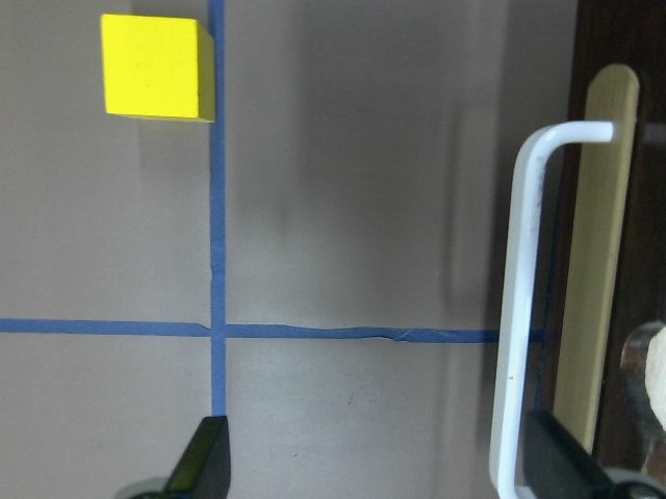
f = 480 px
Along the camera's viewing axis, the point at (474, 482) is 378mm out.
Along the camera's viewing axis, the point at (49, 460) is 348mm out.
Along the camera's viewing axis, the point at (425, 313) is 348mm out.
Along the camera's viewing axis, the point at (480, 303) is 350mm out.
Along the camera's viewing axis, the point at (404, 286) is 344mm out.
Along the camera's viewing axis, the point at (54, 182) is 313mm out.
